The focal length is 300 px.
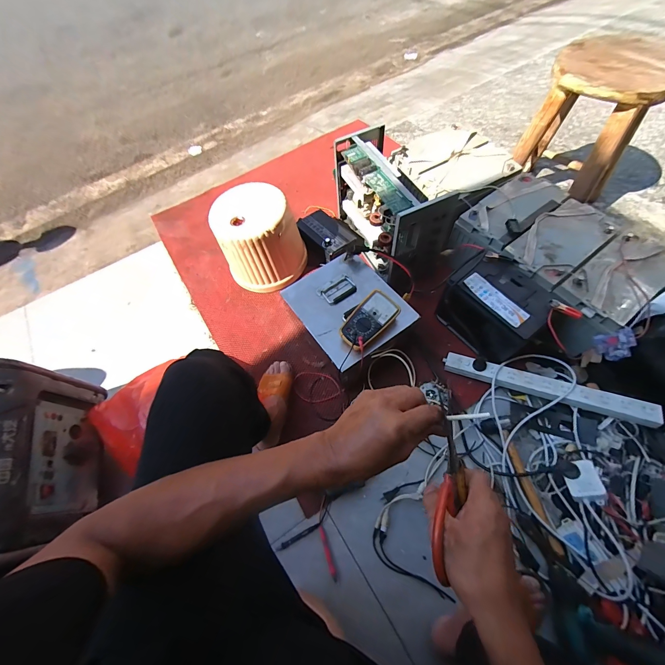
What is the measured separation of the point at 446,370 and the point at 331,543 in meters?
0.555

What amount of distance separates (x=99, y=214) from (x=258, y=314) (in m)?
1.034

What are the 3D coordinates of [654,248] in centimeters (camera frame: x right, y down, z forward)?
(85.0, -22.2, 80.5)

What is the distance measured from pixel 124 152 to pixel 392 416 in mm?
1961

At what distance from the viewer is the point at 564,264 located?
810 millimetres

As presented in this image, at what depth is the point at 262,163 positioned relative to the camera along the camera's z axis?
148.6 centimetres

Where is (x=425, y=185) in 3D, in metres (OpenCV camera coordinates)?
(0.306, -0.482, 1.000)

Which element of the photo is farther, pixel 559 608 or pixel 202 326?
pixel 202 326

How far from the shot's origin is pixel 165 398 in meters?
0.408

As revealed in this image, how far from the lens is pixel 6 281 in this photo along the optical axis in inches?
48.71

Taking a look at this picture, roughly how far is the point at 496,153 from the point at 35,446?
1515 mm

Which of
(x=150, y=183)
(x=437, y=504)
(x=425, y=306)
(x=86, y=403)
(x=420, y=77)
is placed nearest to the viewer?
(x=437, y=504)

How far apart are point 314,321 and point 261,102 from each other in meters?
1.673

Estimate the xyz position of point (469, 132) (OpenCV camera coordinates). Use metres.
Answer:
(0.487, -0.711, 1.084)

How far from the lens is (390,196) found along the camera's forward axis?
83.5cm

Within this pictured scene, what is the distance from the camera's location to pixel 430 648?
64.6cm

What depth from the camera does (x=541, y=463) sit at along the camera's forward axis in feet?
2.568

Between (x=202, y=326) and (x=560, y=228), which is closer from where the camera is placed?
(x=560, y=228)

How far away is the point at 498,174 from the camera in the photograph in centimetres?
99.9

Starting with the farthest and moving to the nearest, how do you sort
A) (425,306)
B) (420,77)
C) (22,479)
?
(420,77) → (425,306) → (22,479)

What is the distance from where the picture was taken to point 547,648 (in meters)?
0.659

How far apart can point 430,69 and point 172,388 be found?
7.610 ft

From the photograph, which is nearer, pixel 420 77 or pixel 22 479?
pixel 22 479
